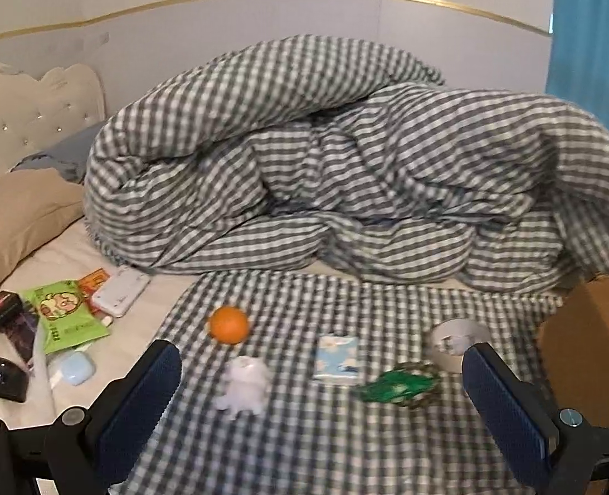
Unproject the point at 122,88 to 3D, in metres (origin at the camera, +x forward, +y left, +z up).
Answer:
(1.326, 0.859, 0.736)

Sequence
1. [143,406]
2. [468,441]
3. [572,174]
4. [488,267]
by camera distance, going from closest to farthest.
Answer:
[143,406], [468,441], [572,174], [488,267]

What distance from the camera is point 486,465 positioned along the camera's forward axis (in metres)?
0.285

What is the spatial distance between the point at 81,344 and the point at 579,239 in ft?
2.609

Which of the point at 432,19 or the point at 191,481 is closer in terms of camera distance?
the point at 191,481

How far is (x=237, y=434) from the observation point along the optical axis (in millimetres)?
336

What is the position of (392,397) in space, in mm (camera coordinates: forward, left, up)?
(348, -96, -166)

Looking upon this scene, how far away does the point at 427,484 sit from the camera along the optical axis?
0.277 metres

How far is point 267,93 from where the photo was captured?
44.6 cm

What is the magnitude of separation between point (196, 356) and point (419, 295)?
0.351 metres

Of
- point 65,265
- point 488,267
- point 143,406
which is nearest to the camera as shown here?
point 143,406

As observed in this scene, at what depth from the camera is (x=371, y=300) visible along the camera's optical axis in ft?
1.726

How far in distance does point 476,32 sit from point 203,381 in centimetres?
140.5

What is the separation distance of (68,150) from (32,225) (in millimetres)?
528

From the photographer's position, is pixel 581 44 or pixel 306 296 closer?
pixel 306 296

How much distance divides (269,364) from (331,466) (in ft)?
0.528

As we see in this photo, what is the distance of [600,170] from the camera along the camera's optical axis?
348mm

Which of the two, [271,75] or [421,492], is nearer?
[421,492]

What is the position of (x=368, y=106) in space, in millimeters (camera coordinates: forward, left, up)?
(536, -105, 236)

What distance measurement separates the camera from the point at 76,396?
35.1 cm

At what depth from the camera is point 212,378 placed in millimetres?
402

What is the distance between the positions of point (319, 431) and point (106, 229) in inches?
16.05

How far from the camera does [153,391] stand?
0.089 metres
